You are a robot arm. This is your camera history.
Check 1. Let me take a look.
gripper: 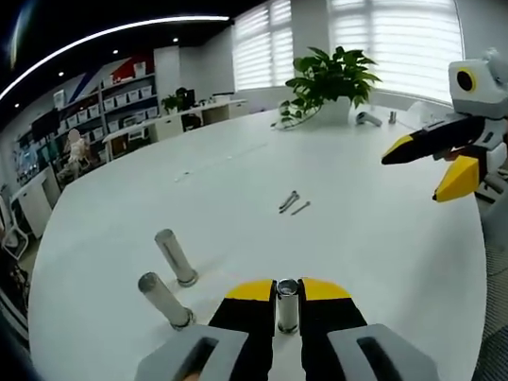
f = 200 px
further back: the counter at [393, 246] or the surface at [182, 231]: the surface at [182, 231]
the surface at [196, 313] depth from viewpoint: 0.161 meters
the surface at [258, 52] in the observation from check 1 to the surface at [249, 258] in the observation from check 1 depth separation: 2.964 meters
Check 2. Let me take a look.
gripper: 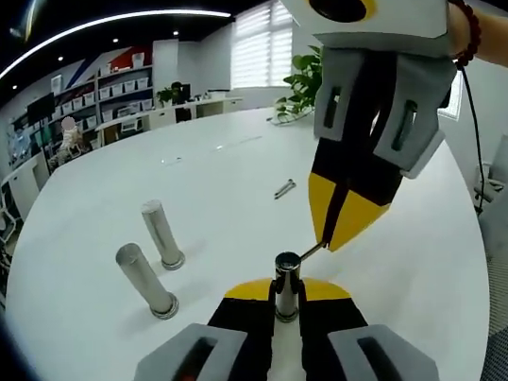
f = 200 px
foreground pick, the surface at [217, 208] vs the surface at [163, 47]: the surface at [217, 208]
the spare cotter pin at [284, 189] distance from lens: 0.295 meters
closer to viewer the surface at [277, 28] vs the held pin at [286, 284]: the held pin at [286, 284]
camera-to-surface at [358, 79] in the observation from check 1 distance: 0.644 meters
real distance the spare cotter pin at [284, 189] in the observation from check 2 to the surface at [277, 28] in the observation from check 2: 3.676 meters
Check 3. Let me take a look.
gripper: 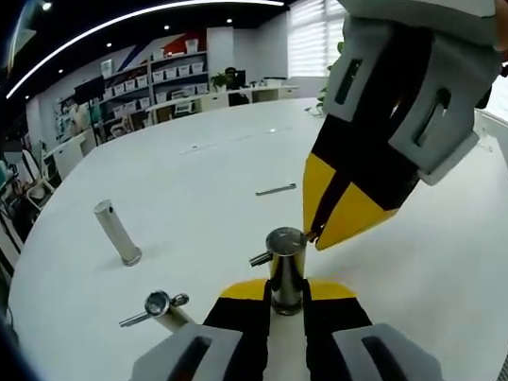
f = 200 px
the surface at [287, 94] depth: 2.978 meters
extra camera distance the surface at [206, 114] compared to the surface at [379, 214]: 0.812 meters
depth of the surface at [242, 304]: 0.078 meters
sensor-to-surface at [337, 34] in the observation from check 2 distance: 0.072 meters
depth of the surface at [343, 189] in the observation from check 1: 0.319 meters
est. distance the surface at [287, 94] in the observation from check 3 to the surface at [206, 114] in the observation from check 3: 2.542 meters
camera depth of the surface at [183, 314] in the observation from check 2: 0.131 meters
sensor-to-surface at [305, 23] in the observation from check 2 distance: 0.072 meters
